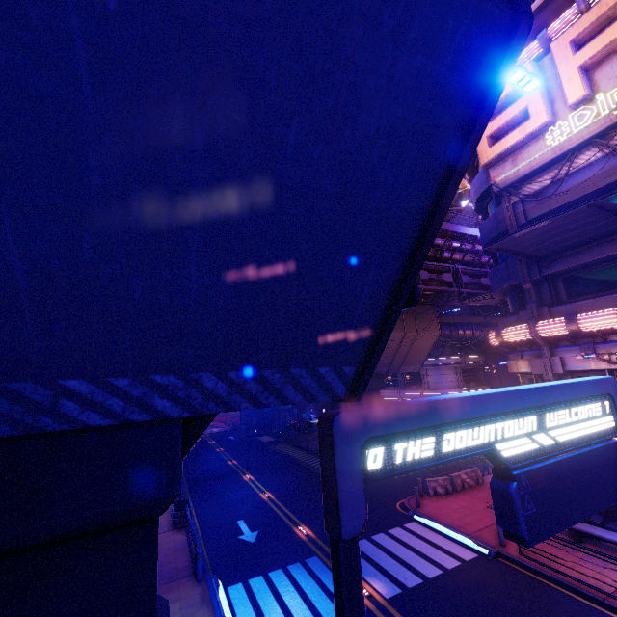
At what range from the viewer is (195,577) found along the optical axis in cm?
1257

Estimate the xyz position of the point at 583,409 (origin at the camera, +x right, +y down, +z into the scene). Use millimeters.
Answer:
(4032, 1476, 4520)

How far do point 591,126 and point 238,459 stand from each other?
36.1 metres

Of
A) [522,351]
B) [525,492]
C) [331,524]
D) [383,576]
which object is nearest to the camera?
[331,524]

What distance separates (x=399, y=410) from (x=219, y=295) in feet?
7.14

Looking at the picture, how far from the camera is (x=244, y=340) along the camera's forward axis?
12.0ft

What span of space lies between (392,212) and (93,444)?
173 inches

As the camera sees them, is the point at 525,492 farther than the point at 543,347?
No

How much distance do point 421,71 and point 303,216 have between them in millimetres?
1642

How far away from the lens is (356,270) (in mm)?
3701

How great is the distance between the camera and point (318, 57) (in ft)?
8.00

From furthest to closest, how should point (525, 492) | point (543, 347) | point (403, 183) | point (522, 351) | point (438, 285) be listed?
point (438, 285) > point (522, 351) > point (543, 347) > point (525, 492) > point (403, 183)

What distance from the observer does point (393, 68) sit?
268 cm

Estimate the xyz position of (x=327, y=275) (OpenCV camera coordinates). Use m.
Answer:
(0.22, -0.39, 3.59)

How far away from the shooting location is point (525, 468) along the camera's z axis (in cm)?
366

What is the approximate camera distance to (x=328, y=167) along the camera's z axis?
2926 mm

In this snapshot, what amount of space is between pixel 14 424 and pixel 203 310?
2256 millimetres

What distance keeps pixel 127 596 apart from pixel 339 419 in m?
3.66

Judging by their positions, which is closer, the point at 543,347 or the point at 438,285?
the point at 543,347

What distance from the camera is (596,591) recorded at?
10242 mm

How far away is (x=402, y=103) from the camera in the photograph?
9.38 feet

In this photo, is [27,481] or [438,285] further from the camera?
[438,285]

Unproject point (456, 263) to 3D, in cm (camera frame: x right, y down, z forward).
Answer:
(1332, -403, 2777)
